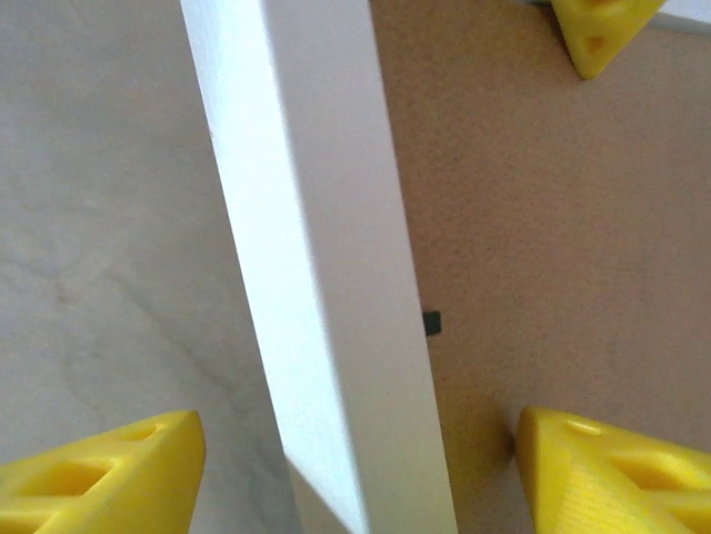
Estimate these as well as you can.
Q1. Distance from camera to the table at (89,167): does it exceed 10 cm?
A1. Yes.

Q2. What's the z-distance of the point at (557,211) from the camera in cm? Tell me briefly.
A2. Approximately 11.2 cm.

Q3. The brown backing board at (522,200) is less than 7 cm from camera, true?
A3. No.

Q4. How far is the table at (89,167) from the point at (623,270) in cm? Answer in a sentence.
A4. That's roughly 18.9 cm.

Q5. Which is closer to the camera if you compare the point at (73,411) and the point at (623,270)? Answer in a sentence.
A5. It's the point at (623,270).

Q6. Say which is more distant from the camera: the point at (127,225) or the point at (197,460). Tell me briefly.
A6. The point at (127,225).

